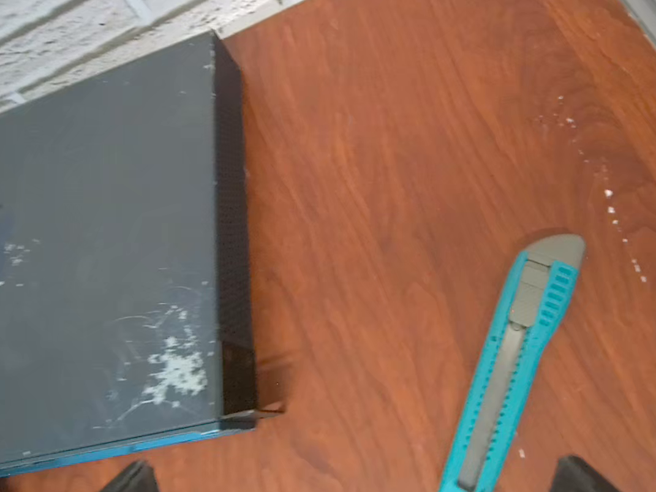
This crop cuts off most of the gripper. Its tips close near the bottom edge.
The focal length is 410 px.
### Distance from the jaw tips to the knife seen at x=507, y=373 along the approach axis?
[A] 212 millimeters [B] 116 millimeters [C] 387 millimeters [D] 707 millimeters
[B]

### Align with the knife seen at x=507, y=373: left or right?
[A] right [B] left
[A]

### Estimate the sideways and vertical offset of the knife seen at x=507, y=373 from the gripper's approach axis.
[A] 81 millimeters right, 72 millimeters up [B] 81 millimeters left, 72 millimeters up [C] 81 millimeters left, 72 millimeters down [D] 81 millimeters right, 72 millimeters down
[D]

